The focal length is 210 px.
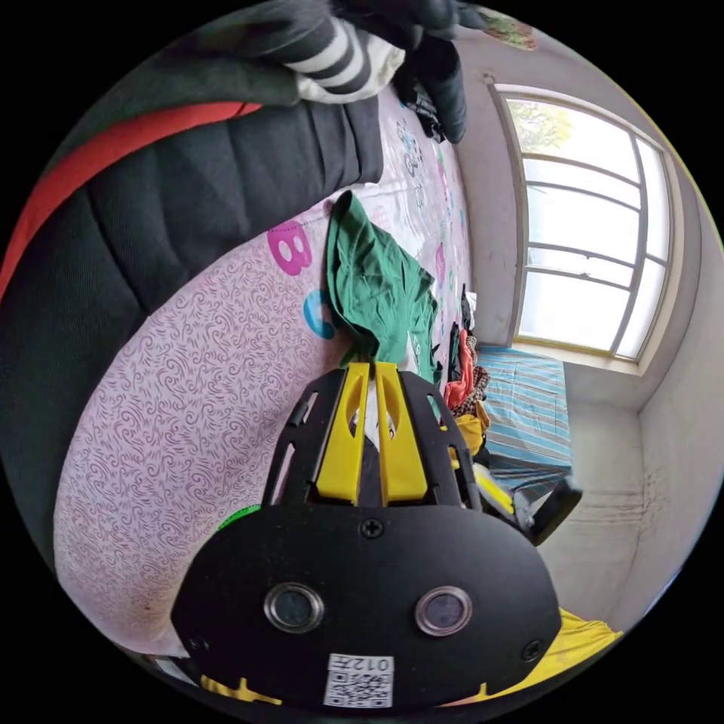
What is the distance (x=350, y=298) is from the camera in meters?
0.20

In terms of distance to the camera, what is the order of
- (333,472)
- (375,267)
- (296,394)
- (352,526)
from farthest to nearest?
(375,267) > (296,394) > (333,472) > (352,526)

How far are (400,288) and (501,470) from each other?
1564 mm

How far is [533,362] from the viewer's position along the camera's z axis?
1691 mm

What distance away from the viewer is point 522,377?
1.62 meters

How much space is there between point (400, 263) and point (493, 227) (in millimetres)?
1636

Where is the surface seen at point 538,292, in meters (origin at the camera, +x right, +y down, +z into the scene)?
(1.662, -0.724, 1.539)

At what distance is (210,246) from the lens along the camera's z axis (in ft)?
0.25

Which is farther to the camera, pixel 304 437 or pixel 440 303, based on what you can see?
pixel 440 303

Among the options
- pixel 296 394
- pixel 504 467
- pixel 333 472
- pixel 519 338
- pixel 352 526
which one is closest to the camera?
pixel 352 526

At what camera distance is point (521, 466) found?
3.784ft

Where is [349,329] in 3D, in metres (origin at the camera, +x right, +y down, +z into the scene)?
(-0.016, -0.038, 0.206)

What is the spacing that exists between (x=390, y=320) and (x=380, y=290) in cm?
4.0

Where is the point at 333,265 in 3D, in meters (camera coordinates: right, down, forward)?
(-0.030, -0.094, 0.179)

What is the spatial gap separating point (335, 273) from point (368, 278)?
49 mm

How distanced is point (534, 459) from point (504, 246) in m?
1.64

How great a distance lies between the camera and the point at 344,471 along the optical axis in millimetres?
67

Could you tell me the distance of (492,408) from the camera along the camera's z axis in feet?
4.89

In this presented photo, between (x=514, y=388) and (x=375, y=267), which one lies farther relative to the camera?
(x=514, y=388)

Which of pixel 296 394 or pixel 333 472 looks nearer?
pixel 333 472

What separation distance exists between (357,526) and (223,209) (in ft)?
0.45

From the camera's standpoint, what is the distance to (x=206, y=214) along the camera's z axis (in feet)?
0.21

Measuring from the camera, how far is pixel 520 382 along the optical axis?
5.202 feet
